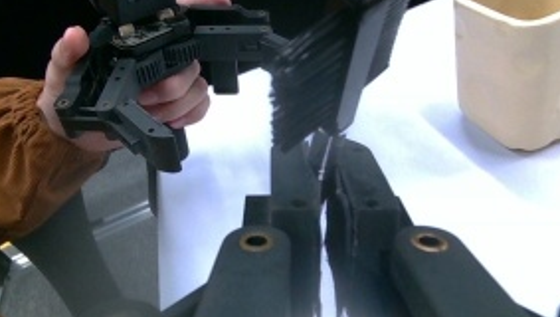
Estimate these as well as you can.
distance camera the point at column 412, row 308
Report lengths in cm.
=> 6.3
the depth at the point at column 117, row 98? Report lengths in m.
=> 0.212
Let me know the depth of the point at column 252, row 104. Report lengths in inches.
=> 19.0
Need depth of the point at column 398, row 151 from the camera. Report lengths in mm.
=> 359
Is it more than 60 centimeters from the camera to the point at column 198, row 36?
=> no
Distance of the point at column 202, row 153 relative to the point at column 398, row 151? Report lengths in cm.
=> 19.5
